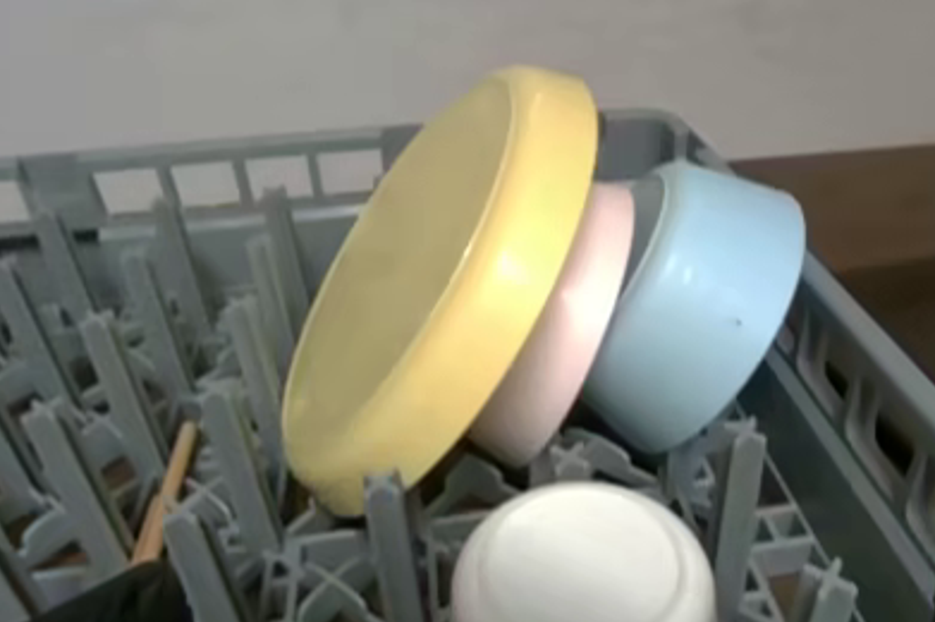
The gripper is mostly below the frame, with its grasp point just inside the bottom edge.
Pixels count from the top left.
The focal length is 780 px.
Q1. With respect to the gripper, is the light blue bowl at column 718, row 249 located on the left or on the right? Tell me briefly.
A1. Pretty sure it's right.

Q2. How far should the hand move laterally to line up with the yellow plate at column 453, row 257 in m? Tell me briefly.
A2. Estimate: 0.028 m left.

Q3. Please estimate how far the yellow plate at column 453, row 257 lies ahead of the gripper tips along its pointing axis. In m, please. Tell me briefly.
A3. About 0.144 m.

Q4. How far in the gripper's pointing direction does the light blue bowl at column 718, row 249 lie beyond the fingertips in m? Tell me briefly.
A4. Roughly 0.181 m ahead of the tips.

